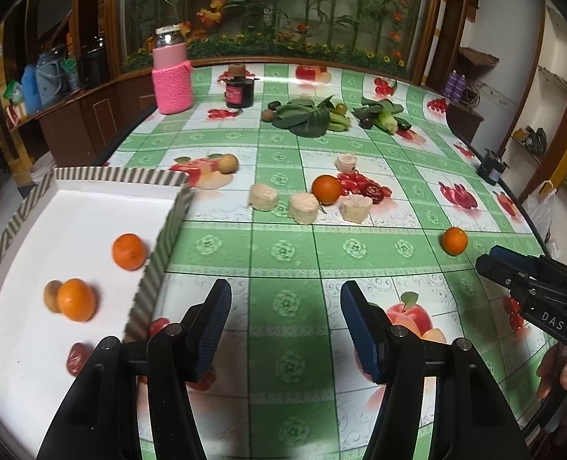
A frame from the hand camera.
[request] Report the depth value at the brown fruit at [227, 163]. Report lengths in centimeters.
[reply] 25.7
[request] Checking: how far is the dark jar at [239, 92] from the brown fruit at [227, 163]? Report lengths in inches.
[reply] 8.9
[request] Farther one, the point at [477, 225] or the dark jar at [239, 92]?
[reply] dark jar at [239, 92]
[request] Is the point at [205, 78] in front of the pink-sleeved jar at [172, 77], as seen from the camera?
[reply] Nope
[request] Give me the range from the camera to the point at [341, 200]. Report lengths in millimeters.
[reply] 256
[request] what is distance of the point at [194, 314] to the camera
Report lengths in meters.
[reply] 0.086
